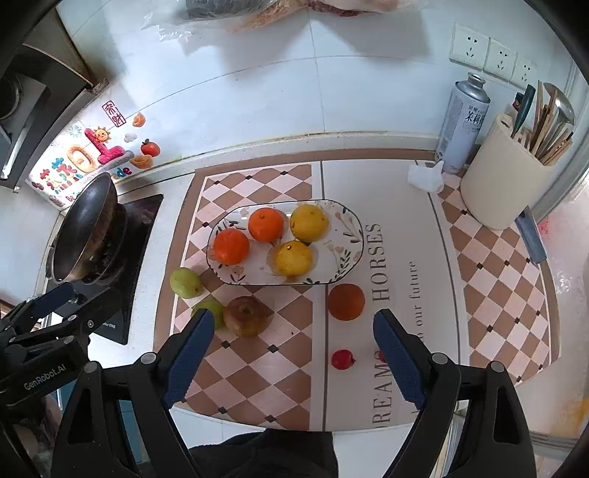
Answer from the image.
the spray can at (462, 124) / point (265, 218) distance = 0.423 meters
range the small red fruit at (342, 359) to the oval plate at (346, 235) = 0.201 meters
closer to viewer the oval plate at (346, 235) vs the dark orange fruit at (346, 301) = the dark orange fruit
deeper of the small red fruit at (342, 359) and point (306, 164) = point (306, 164)
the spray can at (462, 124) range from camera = 0.295 meters
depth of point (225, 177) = 0.509 meters
